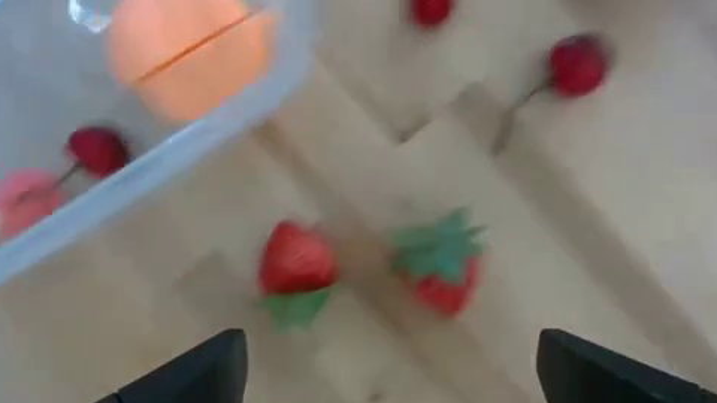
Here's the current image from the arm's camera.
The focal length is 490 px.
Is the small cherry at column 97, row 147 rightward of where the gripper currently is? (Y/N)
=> N
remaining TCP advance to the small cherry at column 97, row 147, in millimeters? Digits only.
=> 106
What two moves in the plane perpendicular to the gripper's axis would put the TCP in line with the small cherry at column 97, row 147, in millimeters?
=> left 118, then up 33
